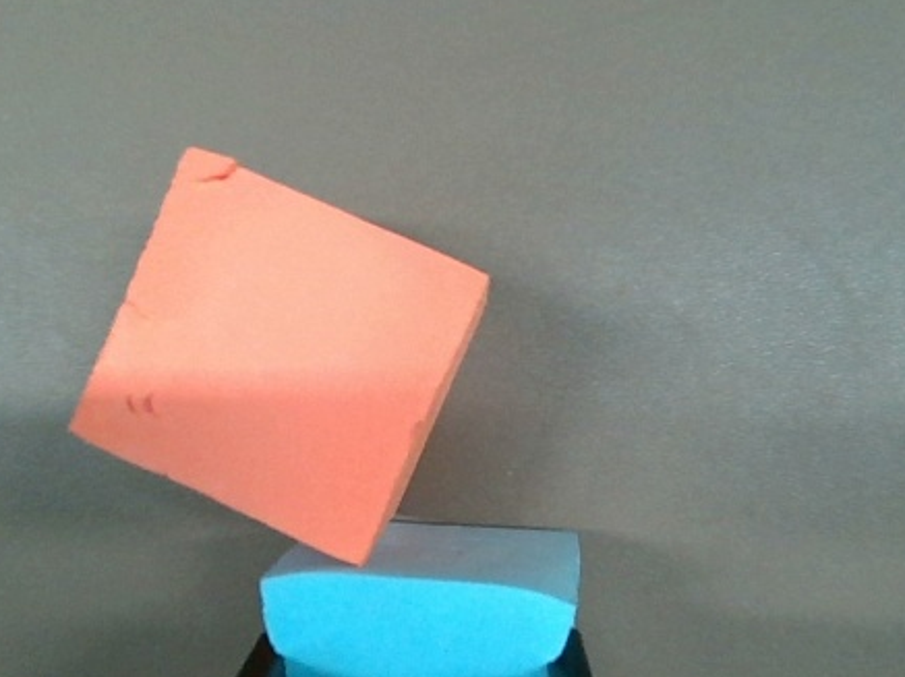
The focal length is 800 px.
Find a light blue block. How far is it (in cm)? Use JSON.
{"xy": [423, 655], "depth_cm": 14.1}
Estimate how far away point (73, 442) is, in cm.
21.0
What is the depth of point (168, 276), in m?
0.150
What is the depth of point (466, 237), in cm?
20.8
